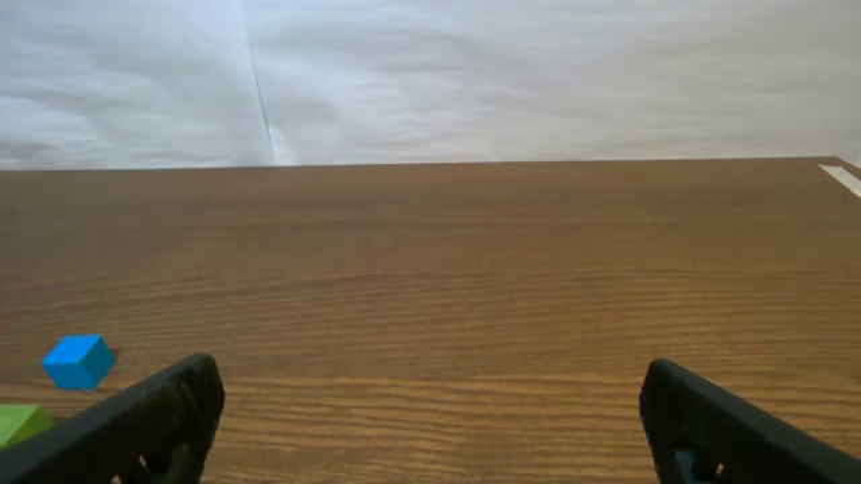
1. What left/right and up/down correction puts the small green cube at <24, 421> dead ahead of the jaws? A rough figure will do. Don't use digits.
left by nine inches / down by five inches
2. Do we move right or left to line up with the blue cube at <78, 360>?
left
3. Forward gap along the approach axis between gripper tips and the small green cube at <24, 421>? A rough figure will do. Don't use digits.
four inches
